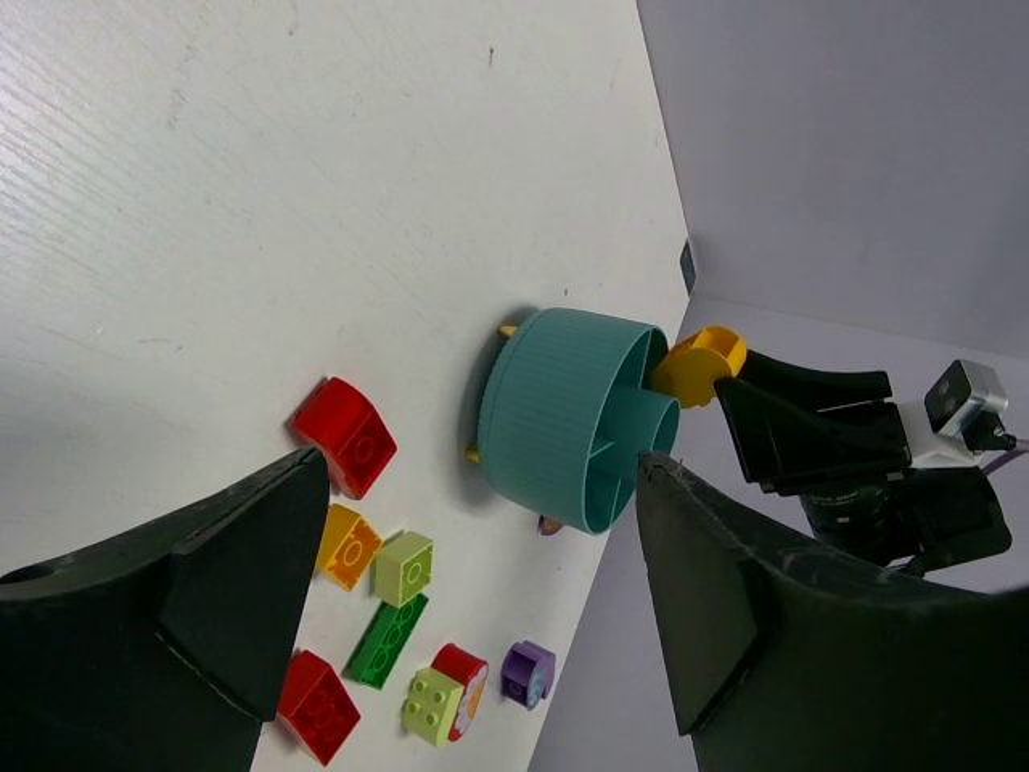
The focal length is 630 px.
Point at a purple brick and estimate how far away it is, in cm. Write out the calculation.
Location: (526, 674)
Edges: (515, 699), (541, 647)
Apparent size = sqrt((541 - 515)^2 + (699 - 647)^2) = 58 px
True size ≈ 5.5 cm
Distance = focal length * true size / apparent size = 630 * 5.5 / 58 = 59.7 cm
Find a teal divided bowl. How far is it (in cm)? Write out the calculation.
Location: (569, 417)
Edges: (546, 514), (612, 318)
Apparent size = sqrt((612 - 546)^2 + (514 - 318)^2) = 207 px
True size ≈ 13.4 cm
Distance = focal length * true size / apparent size = 630 * 13.4 / 207 = 40.8 cm
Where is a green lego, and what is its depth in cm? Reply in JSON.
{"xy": [380, 647], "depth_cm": 39.2}
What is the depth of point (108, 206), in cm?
19.9
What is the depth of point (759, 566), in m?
0.079
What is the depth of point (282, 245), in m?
0.261
